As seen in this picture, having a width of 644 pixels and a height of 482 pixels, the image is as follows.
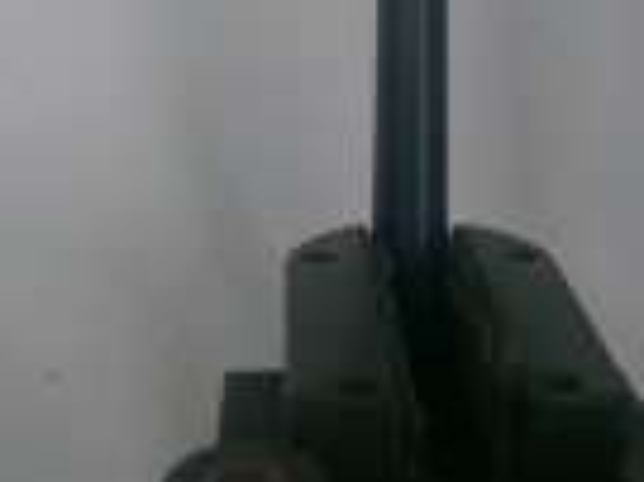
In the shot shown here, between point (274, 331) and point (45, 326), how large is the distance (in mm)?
32

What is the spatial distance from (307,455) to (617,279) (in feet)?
0.284

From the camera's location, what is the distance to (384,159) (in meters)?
0.090

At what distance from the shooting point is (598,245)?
0.481 feet

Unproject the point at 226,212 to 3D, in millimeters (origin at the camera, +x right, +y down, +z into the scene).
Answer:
(-13, -4, 143)

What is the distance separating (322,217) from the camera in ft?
0.472

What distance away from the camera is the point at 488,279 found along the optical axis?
0.090 meters

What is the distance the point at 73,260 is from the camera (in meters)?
0.142

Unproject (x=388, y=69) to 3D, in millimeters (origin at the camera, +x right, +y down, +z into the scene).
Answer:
(6, -14, 88)

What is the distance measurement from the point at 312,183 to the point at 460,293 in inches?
2.25

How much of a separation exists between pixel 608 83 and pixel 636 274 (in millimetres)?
27

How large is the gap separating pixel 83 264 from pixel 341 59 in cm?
4.5

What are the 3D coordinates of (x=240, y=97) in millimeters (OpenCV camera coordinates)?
(-11, -19, 141)

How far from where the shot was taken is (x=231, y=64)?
141 mm

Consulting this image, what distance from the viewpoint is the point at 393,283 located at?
9.0cm

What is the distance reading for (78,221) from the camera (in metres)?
0.142

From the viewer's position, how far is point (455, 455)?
0.288 ft
